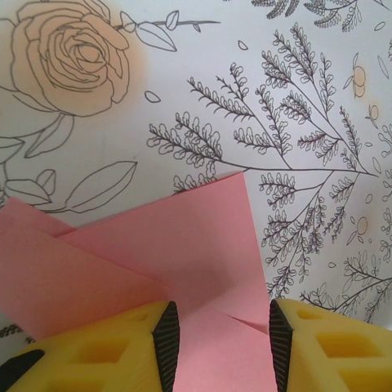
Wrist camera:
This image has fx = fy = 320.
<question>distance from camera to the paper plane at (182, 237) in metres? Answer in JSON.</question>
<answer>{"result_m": 0.096}</answer>
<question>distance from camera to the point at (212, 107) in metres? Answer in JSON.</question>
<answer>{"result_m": 0.098}</answer>
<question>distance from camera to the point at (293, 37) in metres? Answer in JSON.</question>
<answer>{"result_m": 0.115}</answer>
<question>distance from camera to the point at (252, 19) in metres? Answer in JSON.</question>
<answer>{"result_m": 0.104}</answer>
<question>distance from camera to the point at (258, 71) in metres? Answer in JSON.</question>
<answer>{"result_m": 0.107}</answer>
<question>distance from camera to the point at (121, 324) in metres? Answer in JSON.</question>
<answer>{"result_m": 0.075}</answer>
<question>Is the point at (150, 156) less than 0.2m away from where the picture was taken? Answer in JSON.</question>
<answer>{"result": true}</answer>
